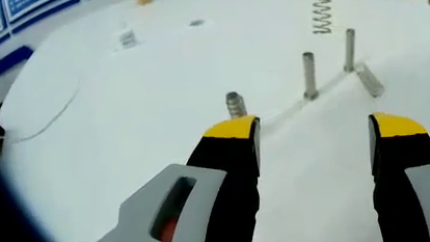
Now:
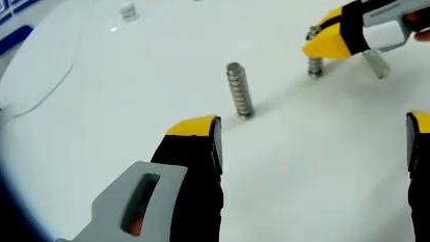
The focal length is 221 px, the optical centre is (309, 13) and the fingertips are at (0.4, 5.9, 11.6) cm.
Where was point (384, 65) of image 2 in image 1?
[378, 84]
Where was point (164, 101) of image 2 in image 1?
[168, 127]
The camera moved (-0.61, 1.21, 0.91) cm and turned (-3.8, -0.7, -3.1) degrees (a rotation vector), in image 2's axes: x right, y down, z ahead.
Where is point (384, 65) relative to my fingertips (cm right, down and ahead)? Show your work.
Match in image 1: (378, 84)
Lens distortion: small
Corrected for the turn = (378, 84) rotated by (3.8, 0.7, 3.1) degrees = (376, 72)
Parallax in x = 376 - 384 = -8 px, too small to triangulate
Depth by eye: about 23.6 cm
Right of the camera: about 8.5 cm
Down from the camera: about 5.9 cm
From the fingertips = (right, down, depth) - fingertips = (8.5, 5.9, 23.6) - (0.4, 5.9, 11.6) = (8.1, 0.0, 12.0) cm
Would closing now pinch that exact spot? no
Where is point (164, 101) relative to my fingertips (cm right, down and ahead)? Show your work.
Match in image 1: (168, 127)
Lens distortion: too large to triangulate
Depth by eye: about 18.5 cm
Right of the camera: about -15.5 cm
Down from the camera: about 9.4 cm
From the fingertips = (right, down, depth) - fingertips = (-15.5, 9.4, 18.5) - (0.4, 5.9, 11.6) = (-15.9, 3.5, 6.9) cm
Would closing now pinch that exact spot? no
